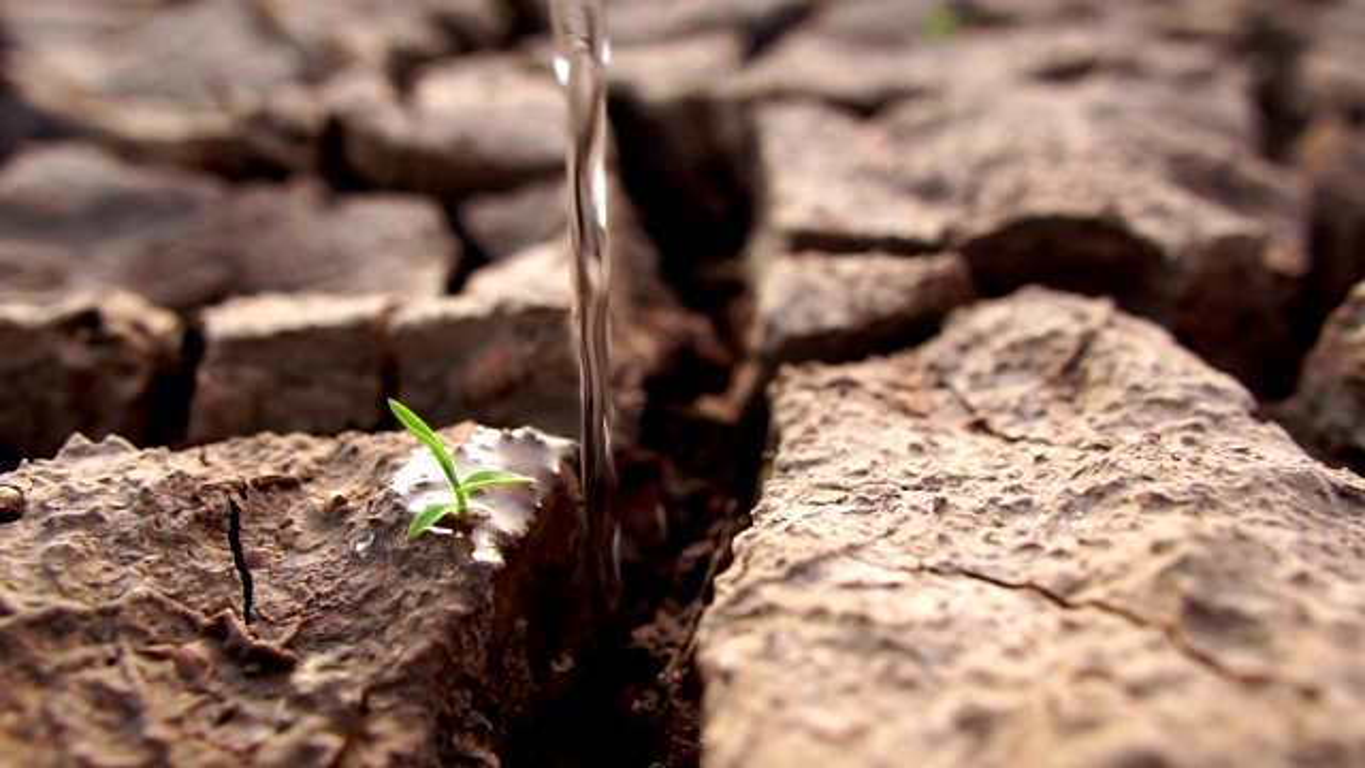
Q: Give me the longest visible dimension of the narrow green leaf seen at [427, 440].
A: 1.8 centimeters.
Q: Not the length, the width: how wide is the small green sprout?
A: 2.2 centimeters.
